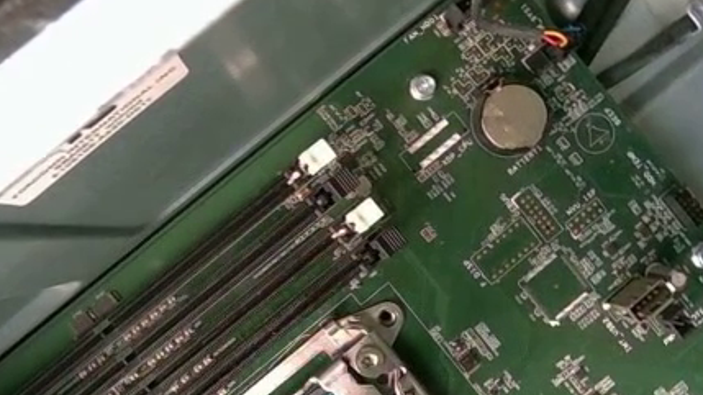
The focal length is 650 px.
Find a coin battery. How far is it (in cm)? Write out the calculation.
Position in the image: (513, 118)
Edges: (480, 111), (545, 124)
Apparent size = √((545 - 480)² + (124 - 111)²) = 66 px
Real size ≈ 2.0 cm
Distance = focal length · real size / apparent size = 650 · 2.0 / 66 = 19.7 cm
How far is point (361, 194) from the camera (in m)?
0.191
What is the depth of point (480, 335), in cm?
19.5
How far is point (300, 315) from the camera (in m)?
0.191
